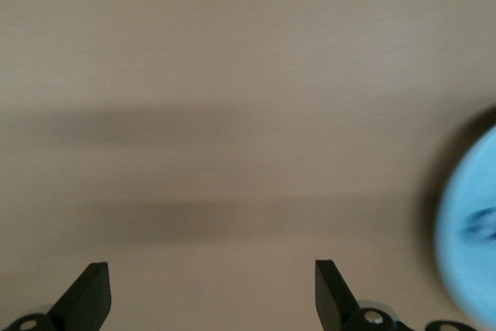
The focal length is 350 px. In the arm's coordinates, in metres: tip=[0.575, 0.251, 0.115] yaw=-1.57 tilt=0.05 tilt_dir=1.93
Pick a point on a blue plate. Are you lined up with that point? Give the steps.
Blue plate: pixel (486, 284)
Where the gripper would land: (226, 194)
Error right in the picture ~ 0.206 m
Error up in the picture ~ -0.072 m
Picture right, in the arm's axes = (cos(yaw), sin(yaw)) = (cos(-1.57), sin(-1.57)) = (0.001, -1.000)
Picture up, in the arm's axes = (-sin(yaw), cos(yaw)) = (1.000, 0.001)
Move = error right * picture right + error up * picture up = 0.206 * (0.001, -1.000) + (-0.072) * (1.000, 0.001) = (-0.072, -0.206) m
Goal = tip + move = (0.575, 0.251) + (-0.072, -0.206) = (0.503, 0.045) m
Length of the move = sqrt((-0.072)**2 + (-0.206)**2) = 0.218 m
Lined up (within 0.02 m)? 0.218 >= 0.02, so no
